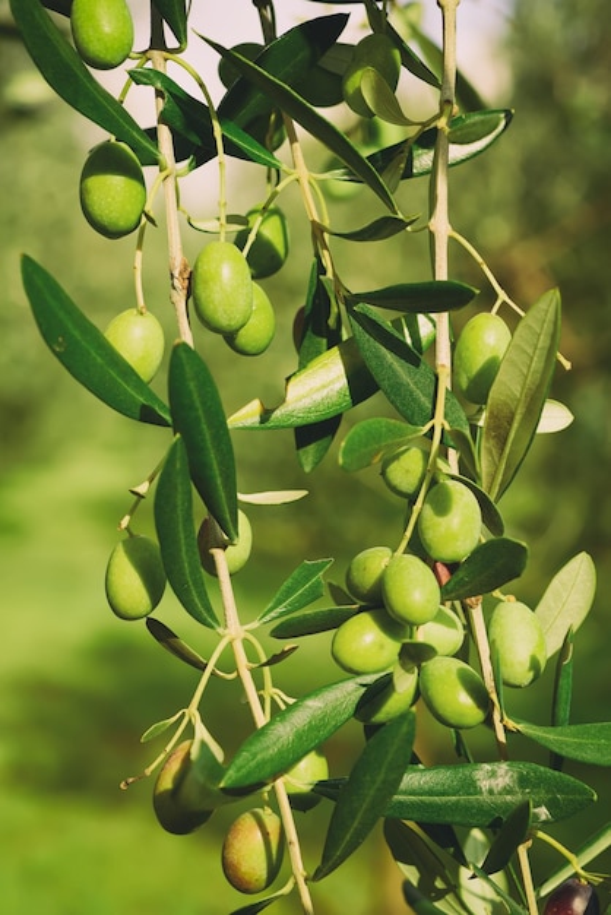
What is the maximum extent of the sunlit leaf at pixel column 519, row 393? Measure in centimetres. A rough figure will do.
5cm
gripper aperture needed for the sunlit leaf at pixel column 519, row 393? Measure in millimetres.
12mm
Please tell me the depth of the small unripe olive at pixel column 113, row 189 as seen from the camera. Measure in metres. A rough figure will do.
0.36m
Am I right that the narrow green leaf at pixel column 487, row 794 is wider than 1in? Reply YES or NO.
NO
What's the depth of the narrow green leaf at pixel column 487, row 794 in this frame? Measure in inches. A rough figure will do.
14in
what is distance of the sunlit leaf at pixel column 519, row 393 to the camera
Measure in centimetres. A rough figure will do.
35cm
